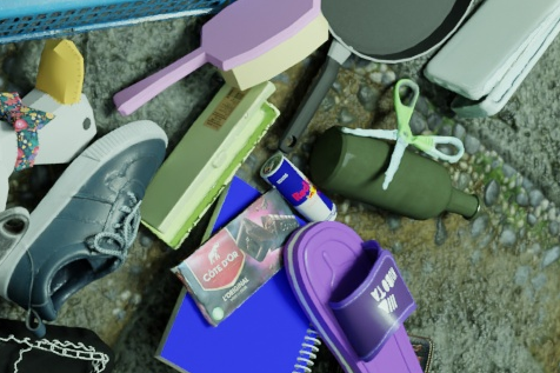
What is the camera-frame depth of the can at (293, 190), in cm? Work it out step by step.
Edge pixels: (268, 158), (331, 220)
Real size across the view ~ 9.6 cm
Size in the image = sqrt((331 - 268)**2 + (220 - 158)**2) = 88 px
Focal length ~ 1080 px
Distance from the camera = focal length * real size / size in the image = 1080 * 9.6 / 88 = 117.8 cm
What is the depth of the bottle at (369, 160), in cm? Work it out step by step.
Edge pixels: (309, 154), (478, 207)
Real size across the view ~ 19.6 cm
Size in the image = sqrt((478 - 309)**2 + (207 - 154)**2) = 177 px
Distance from the camera = focal length * real size / size in the image = 1080 * 19.6 / 177 = 119.6 cm
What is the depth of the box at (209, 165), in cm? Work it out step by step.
Edge pixels: (272, 80), (153, 234)
Real size across the view ~ 19.8 cm
Size in the image = sqrt((272 - 153)**2 + (234 - 80)**2) = 195 px
Distance from the camera = focal length * real size / size in the image = 1080 * 19.8 / 195 = 109.7 cm
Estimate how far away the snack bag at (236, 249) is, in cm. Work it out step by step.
Edge pixels: (193, 300), (295, 215)
Real size across the view ~ 13.6 cm
Size in the image = sqrt((295 - 193)**2 + (300 - 215)**2) = 133 px
Distance from the camera = focal length * real size / size in the image = 1080 * 13.6 / 133 = 110.4 cm
